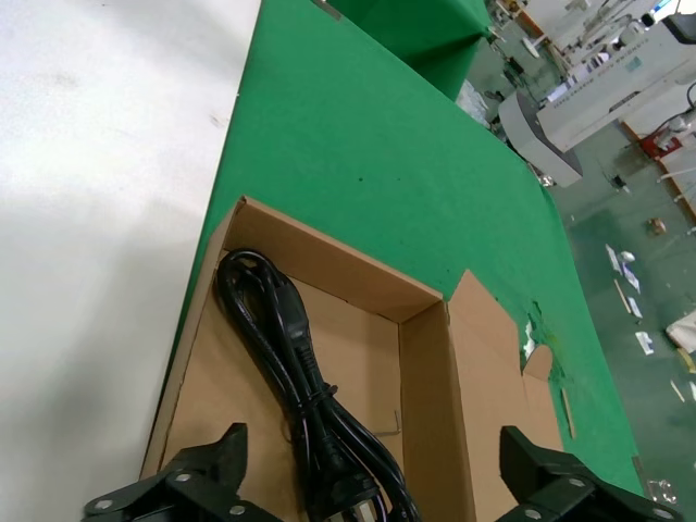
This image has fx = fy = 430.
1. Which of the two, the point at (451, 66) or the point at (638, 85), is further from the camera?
point at (638, 85)
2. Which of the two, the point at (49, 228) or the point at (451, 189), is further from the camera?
point at (451, 189)
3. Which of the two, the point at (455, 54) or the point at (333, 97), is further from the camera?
point at (455, 54)
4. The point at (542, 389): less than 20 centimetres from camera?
No.
